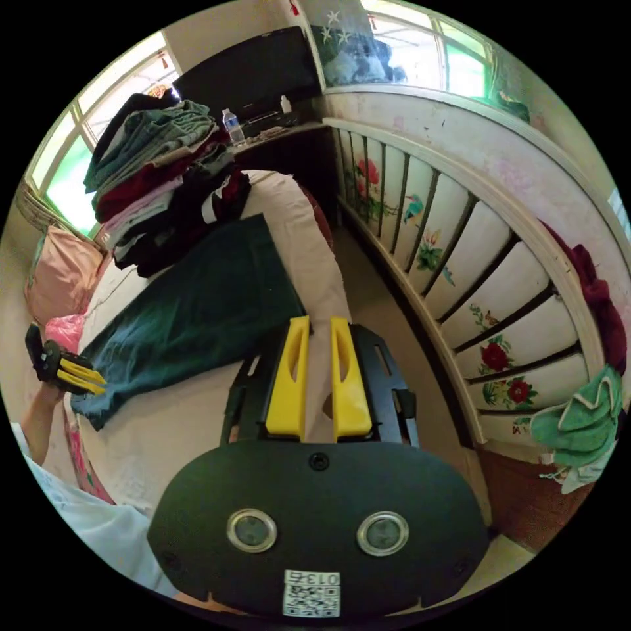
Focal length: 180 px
(1) farther from camera: the point at (348, 202) or the jeans at (197, 309)?
Solution: point at (348, 202)
(2) Estimate how far the jeans at (197, 309) lies from the painted slatted bed rail at (460, 250) in the physical scene. Report lengths in centimeters. Round it.
Solution: 71
(3) Please compute the straight-line distance between the point at (181, 395) and the point at (241, 177). Report lengths in centimeters. Round it.
Solution: 61
(4) What distance separates the painted slatted bed rail at (460, 250) from the camera (centimeters)? Round it.
Solution: 43
(5) Is it the case that the point at (181, 395) lies farther from the camera than the point at (447, 317)? Write 1 for yes and 0 for no.
Solution: 0
(6) Say how far the point at (159, 351) is from the point at (296, 234). Report lengths in centimeters. Round it.
Solution: 36
(7) The point at (241, 177) and the point at (415, 258): which of them is farther from the lens?
Solution: point at (415, 258)
(8) Give me the depth of the point at (159, 351). Report lengths in centimeters. Round it.
Solution: 28
